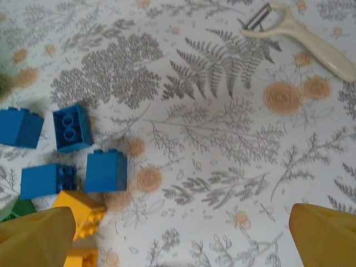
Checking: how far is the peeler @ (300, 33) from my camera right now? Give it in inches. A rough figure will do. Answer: 10 inches
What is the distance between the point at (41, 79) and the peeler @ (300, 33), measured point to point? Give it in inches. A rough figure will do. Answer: 13 inches
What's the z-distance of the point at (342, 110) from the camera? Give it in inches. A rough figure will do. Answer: 9 inches
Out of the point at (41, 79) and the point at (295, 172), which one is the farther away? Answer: the point at (41, 79)
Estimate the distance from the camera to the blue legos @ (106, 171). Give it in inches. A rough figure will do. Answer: 8 inches
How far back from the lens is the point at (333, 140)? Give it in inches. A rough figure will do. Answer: 9 inches
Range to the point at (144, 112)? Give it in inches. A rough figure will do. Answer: 10 inches
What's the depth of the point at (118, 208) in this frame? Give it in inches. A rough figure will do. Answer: 9 inches
